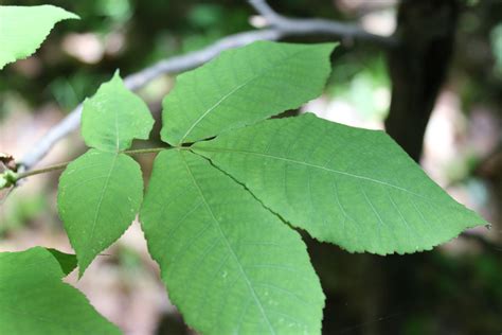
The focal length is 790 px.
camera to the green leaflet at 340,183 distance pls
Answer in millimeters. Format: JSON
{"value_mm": 378}
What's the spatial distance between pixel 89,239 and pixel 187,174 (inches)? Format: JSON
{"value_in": 2.3}
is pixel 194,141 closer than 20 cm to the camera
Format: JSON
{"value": false}
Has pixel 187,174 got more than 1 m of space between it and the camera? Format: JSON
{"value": false}
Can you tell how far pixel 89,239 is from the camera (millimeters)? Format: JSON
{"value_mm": 370}
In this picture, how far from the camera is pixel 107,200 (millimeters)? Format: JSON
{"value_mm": 380}
